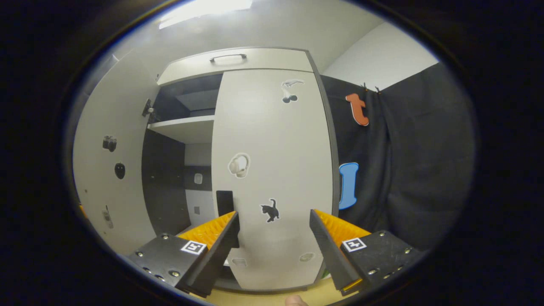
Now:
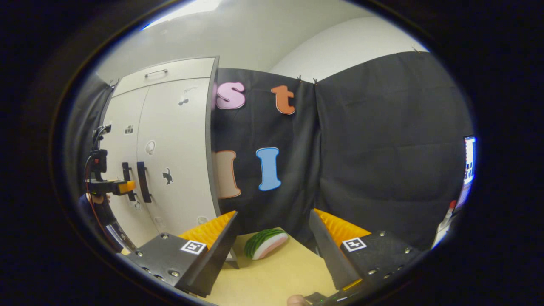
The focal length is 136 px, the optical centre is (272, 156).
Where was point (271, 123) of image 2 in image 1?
[349, 136]
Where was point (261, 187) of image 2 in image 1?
[339, 205]
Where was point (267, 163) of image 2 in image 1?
[348, 180]
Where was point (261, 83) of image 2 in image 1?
[333, 89]
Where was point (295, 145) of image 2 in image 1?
[371, 159]
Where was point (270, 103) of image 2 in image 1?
[347, 113]
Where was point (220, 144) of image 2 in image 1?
hidden
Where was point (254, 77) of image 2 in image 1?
[326, 83]
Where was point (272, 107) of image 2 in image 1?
[349, 117]
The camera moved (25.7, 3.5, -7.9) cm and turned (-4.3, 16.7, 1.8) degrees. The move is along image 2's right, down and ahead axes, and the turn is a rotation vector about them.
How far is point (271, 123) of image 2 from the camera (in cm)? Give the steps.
Match in image 1: (349, 136)
Lens distortion: too large to triangulate
Estimated depth ≈ 91.5 cm
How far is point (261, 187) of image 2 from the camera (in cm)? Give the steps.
Match in image 1: (339, 205)
Lens distortion: too large to triangulate
Estimated depth ≈ 87.5 cm
